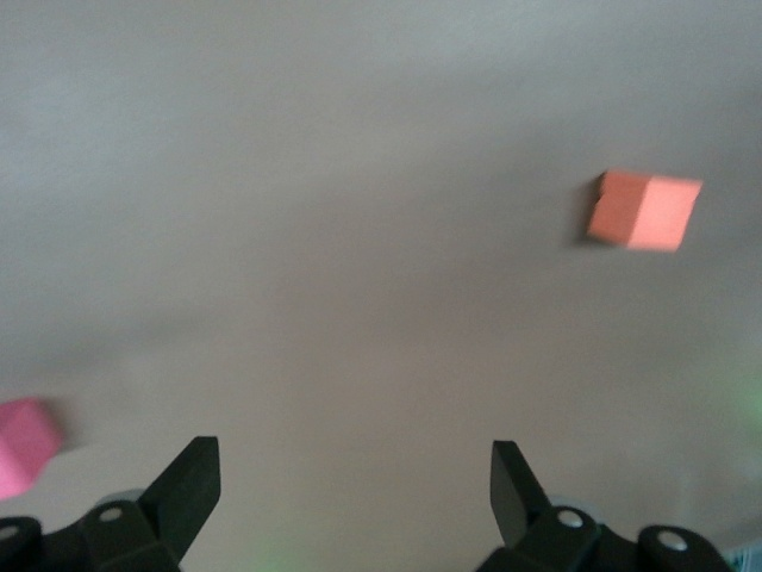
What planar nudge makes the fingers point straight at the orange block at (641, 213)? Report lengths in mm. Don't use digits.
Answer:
Right: two hundred forty-two millimetres, then up: one hundred ten millimetres.
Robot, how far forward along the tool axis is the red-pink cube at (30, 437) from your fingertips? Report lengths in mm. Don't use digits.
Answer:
Two hundred forty-five millimetres.
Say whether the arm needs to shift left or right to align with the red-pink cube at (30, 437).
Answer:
Left.
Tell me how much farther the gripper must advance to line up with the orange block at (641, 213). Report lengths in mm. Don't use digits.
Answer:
Two hundred sixty-three millimetres.
